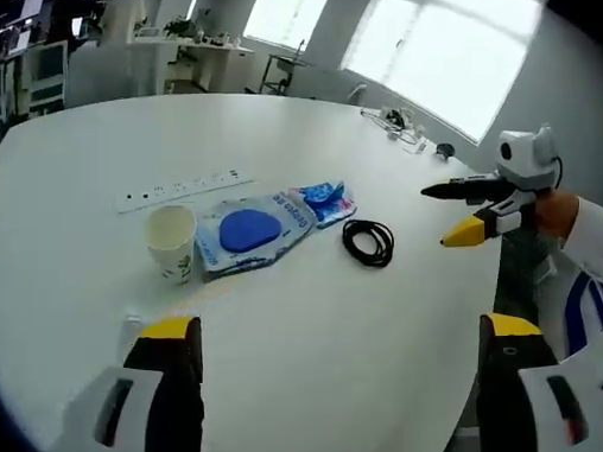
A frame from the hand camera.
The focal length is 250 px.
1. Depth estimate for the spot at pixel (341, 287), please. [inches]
14.9 in.
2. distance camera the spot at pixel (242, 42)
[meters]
3.381 m.
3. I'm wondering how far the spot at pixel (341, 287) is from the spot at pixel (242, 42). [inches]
179.1 in.
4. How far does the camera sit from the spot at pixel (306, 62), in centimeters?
267.4 cm.
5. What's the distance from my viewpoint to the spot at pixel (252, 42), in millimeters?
3227 mm.
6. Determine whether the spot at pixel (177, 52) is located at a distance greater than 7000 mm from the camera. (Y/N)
N.
